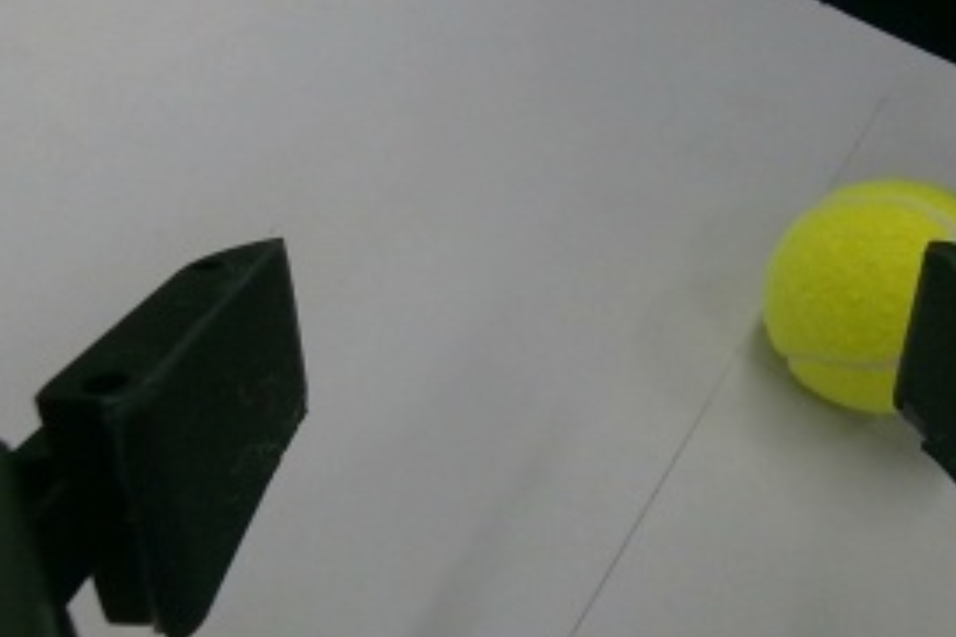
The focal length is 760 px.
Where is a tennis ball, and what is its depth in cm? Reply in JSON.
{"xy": [849, 253], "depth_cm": 19.8}
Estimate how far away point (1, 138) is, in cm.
23.6
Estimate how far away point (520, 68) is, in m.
0.311
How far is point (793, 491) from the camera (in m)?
0.216
